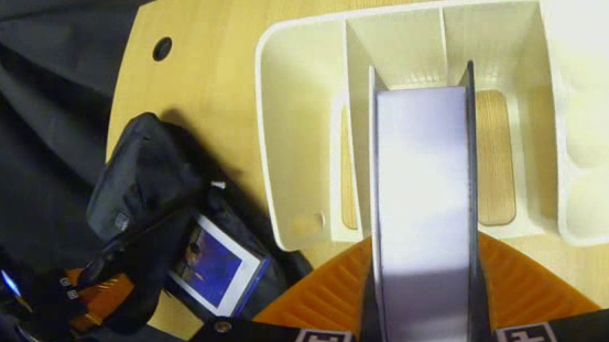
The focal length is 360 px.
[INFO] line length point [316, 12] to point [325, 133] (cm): 21.7
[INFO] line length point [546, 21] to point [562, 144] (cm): 10.9
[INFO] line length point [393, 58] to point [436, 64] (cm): 4.7
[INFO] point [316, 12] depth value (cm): 48.7
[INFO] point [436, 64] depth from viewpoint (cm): 33.2
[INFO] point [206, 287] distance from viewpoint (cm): 50.7
